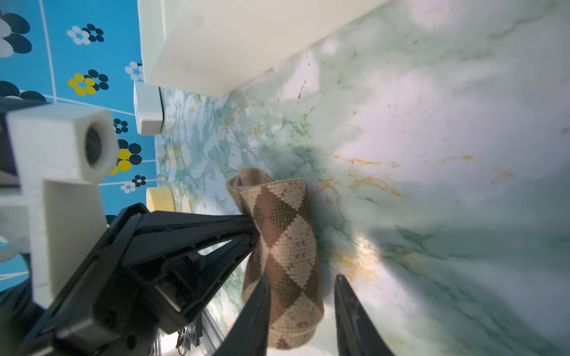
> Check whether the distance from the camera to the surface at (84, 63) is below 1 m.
yes
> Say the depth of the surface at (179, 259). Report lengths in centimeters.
13.2 cm
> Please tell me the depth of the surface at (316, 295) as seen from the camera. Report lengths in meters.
0.115 m
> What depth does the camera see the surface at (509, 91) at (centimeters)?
6.9 cm
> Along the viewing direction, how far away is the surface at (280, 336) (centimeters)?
10.9 cm
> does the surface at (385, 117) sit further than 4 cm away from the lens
yes
